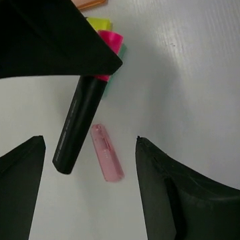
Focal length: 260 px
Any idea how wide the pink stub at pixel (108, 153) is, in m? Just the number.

0.027

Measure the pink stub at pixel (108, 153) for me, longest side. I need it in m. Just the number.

0.086

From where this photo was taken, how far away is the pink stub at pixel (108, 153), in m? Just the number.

0.371

